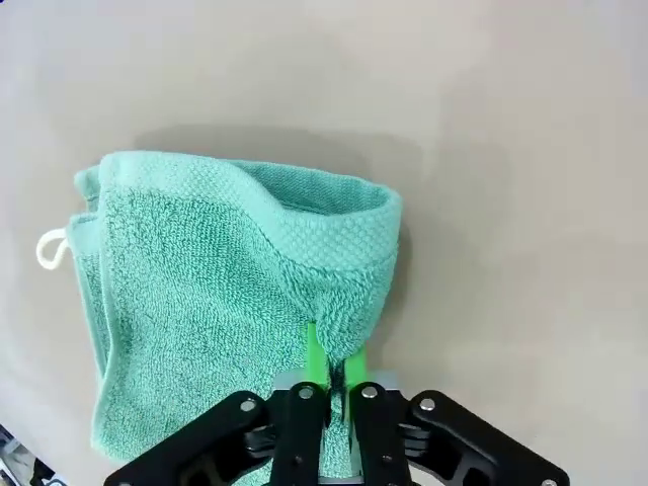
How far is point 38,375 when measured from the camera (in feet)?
0.912

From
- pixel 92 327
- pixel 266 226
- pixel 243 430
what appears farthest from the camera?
pixel 92 327

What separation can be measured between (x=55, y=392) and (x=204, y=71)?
0.335 m

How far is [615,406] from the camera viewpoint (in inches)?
5.50

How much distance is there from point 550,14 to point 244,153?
143mm

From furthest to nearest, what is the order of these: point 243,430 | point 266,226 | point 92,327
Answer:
point 92,327
point 266,226
point 243,430

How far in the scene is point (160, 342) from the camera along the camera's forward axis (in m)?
0.159

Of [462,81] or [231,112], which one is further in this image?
[231,112]

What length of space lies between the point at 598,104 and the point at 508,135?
4.4cm

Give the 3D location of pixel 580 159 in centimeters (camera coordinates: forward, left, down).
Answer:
(11.8, -10.1, -3.6)

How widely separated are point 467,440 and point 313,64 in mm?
141

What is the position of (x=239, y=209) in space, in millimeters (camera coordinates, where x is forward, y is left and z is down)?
(128, 31, -15)

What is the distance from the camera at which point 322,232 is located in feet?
0.364

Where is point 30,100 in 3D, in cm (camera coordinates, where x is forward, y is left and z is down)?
(18.1, 20.7, -10.6)

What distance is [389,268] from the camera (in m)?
0.121

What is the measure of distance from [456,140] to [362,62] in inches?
1.86

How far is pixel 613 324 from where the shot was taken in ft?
0.429

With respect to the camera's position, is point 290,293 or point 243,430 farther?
point 290,293

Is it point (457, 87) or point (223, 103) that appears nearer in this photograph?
point (457, 87)

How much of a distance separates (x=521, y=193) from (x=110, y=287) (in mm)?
186

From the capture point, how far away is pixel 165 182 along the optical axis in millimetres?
133

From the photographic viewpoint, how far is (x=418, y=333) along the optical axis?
0.514 ft

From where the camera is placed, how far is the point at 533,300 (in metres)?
0.139
